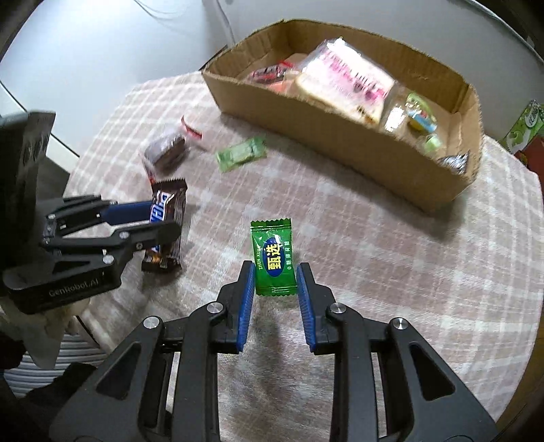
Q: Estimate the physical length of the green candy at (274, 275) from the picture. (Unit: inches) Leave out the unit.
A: 1.8
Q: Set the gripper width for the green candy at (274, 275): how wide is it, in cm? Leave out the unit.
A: 2.2
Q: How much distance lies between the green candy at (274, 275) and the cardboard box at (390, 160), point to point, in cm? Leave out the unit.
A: 10.6
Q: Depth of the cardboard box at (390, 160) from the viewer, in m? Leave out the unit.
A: 0.123
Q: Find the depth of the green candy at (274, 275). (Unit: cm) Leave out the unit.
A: 11.6
